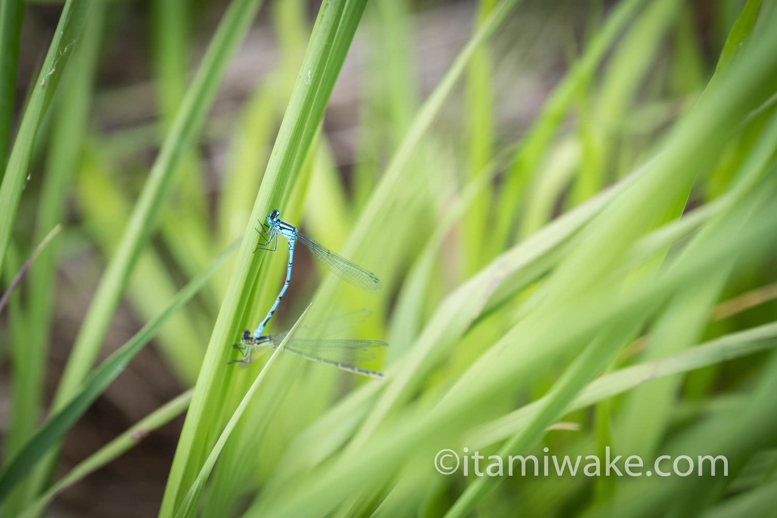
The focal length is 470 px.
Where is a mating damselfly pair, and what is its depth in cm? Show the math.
Pixel: (312, 345)
Edges: (275, 209), (337, 367)
Apparent size = √((337 - 275)² + (367 - 209)²) = 170 px
Actual size ≈ 3.7 cm
Distance from the camera = focal length × actual size / apparent size = 470 × 3.7 / 170 = 10.2 cm
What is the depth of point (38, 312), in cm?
10.5
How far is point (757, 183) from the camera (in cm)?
8.1
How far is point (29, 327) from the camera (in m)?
0.104
